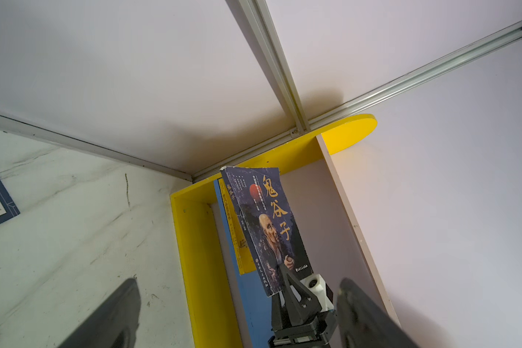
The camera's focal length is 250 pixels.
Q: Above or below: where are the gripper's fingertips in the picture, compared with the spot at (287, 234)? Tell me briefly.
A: In the picture, the gripper's fingertips are below the spot at (287, 234).
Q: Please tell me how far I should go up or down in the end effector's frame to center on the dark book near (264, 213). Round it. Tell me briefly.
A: It's 0.21 m down.
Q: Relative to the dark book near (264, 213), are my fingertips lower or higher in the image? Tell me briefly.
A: The fingertips are lower in the image.
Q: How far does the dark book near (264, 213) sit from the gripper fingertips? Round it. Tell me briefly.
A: That's about 0.36 m.
